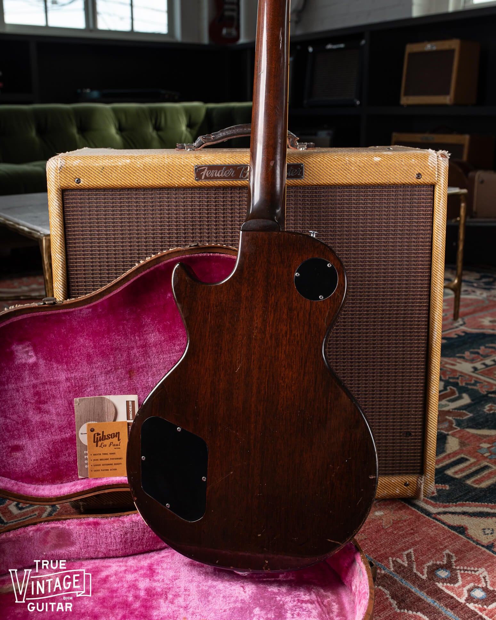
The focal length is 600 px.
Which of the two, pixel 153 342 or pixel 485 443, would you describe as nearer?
pixel 153 342

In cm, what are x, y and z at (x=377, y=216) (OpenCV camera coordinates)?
(21, -15, 98)

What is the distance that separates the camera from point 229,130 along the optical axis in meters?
0.95

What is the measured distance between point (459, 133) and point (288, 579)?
3.09 metres

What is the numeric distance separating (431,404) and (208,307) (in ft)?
1.77

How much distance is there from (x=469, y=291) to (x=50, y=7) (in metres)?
3.29

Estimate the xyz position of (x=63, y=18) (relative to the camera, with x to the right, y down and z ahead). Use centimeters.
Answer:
(-125, -197, 403)

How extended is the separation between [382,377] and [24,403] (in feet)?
1.93

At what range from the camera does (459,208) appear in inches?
102

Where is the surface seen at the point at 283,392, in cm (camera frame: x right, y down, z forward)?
(4, 10, 70)

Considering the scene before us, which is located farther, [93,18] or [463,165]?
[93,18]

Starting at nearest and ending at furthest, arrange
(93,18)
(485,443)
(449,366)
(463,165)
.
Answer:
1. (485,443)
2. (449,366)
3. (463,165)
4. (93,18)

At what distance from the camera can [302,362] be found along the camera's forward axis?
70 cm

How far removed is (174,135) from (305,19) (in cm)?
163

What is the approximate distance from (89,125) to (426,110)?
1.78 meters

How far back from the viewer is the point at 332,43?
3650mm

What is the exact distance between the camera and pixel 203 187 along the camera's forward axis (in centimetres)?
95

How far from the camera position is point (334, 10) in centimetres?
401

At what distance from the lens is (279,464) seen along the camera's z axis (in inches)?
27.6

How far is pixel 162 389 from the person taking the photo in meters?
0.71

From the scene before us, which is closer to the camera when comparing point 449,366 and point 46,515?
point 46,515

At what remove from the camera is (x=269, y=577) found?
0.77 metres

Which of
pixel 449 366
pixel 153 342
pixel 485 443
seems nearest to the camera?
pixel 153 342
